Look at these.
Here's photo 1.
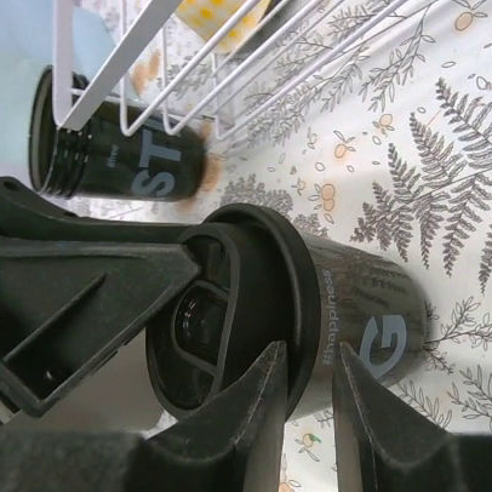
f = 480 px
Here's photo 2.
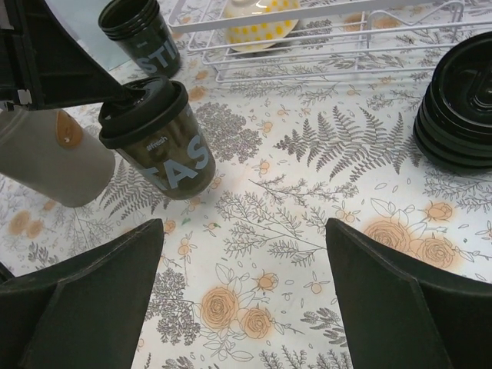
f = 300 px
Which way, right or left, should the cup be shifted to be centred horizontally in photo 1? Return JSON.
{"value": "right"}
